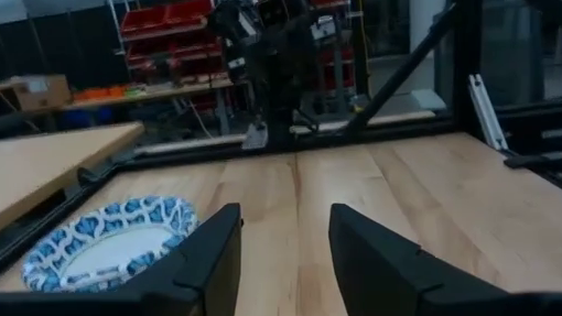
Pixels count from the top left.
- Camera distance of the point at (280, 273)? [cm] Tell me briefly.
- The depth of the point at (280, 273) is 37.4 centimetres.
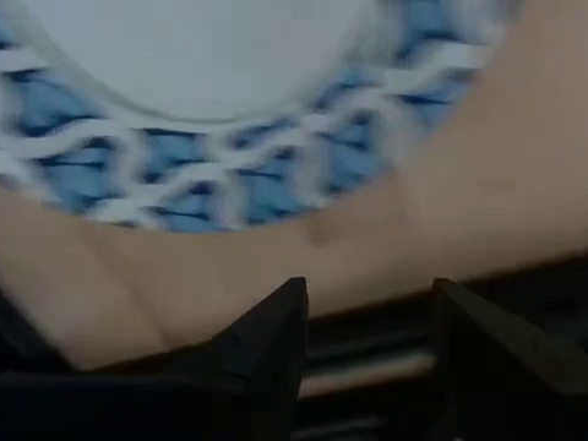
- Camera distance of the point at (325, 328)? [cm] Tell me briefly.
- The depth of the point at (325, 328) is 19.5 centimetres.
